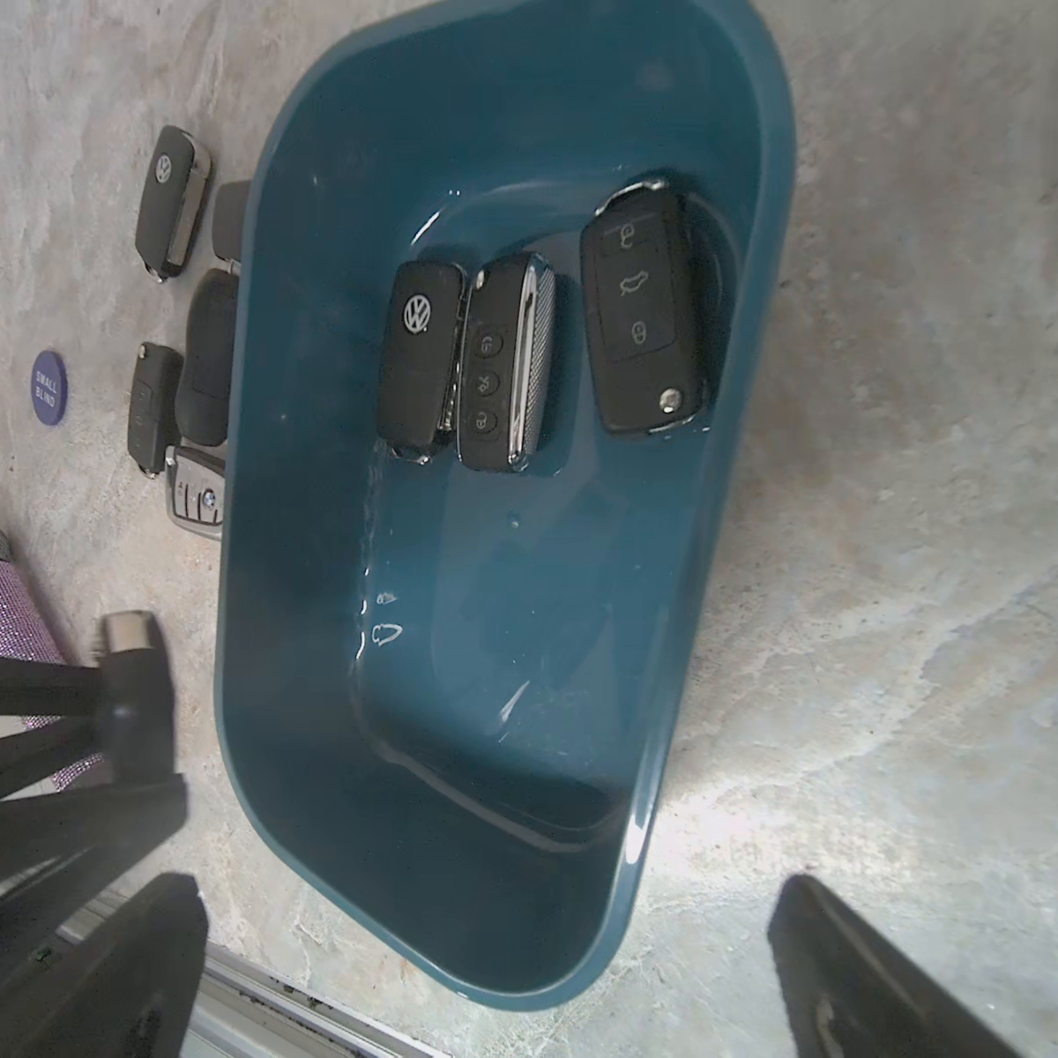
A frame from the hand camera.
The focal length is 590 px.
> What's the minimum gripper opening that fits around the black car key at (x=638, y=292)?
3.2 cm
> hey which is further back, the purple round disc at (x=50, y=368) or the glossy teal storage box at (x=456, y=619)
The purple round disc, by depth.
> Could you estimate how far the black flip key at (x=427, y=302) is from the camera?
Depth: 21.6 cm.
